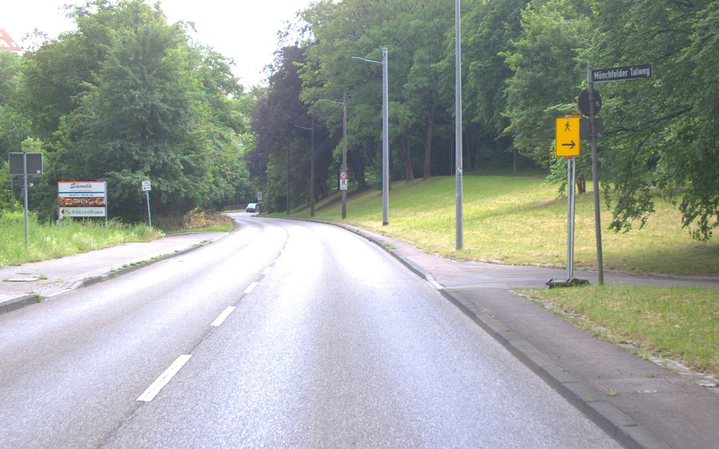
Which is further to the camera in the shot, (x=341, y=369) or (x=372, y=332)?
(x=372, y=332)

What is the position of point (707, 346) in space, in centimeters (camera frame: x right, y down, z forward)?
(314, 110, 1165)

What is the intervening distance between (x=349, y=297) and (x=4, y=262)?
1232 centimetres

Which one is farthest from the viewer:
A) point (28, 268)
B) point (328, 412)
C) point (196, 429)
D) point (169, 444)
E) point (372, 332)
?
point (28, 268)

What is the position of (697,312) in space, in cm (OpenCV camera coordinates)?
(377, 98, 1441)

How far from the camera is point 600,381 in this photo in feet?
34.6

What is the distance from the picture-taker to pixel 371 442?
8366mm

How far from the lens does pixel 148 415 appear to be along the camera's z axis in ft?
31.2

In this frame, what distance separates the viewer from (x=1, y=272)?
27.9 meters

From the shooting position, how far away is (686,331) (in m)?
12.9

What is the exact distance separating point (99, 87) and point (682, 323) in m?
68.9

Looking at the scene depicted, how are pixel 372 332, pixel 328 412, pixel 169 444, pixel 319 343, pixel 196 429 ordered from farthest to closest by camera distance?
pixel 372 332 → pixel 319 343 → pixel 328 412 → pixel 196 429 → pixel 169 444

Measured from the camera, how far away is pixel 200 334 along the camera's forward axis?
1540cm

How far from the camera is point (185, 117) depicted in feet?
240

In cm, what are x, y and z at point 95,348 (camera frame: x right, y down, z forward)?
(-290, 135, 1417)

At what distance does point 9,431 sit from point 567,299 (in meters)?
10.9

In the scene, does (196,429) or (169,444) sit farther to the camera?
(196,429)

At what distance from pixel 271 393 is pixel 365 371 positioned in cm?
151

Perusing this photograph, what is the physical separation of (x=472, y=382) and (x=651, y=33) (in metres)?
16.5

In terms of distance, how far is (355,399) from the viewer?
33.7 feet

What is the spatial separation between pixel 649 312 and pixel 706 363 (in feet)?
13.2

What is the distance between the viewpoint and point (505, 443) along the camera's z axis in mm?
8275

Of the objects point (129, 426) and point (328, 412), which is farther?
point (328, 412)
